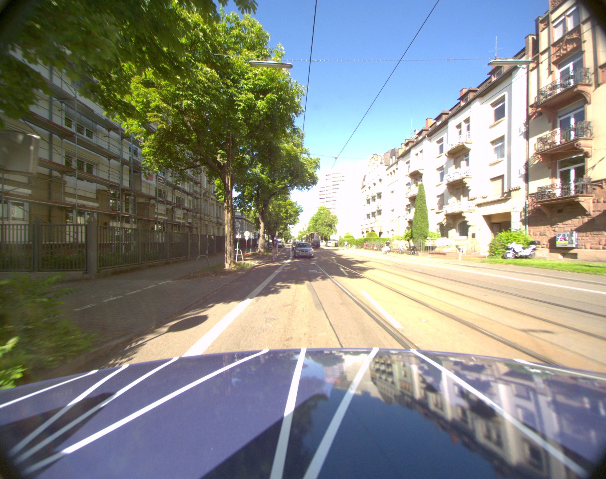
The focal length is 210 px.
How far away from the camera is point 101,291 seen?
6.86 meters

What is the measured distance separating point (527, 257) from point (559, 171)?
20.9ft

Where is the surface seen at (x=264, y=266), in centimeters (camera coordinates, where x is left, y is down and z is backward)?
(268, 167, -1450)

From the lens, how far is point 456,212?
2232 cm

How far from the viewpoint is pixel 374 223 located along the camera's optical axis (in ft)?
140

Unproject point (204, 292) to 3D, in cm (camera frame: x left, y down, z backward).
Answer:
(340, 171, -723)

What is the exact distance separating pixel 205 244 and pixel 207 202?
18.0m

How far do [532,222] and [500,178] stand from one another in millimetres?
5045

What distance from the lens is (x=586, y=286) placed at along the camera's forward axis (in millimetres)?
8377

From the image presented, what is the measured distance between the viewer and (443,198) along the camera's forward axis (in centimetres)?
2651

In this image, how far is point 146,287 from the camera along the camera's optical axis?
7.45 m

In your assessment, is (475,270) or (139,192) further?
(139,192)

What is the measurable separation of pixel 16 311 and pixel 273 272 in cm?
911

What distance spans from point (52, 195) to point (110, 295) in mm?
10599

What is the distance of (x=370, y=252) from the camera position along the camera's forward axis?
28323 mm

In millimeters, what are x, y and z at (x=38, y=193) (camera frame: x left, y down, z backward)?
(13898, -2552, -11153)

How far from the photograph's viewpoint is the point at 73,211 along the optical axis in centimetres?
1199

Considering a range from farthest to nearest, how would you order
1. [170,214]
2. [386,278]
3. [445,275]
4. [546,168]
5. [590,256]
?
[170,214]
[546,168]
[590,256]
[445,275]
[386,278]

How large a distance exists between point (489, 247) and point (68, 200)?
28960 millimetres

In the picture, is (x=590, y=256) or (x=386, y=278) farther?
(x=590, y=256)

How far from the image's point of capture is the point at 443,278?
30.3 feet

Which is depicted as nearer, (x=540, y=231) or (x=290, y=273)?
(x=290, y=273)

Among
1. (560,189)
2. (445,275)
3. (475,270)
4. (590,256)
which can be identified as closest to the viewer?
(445,275)
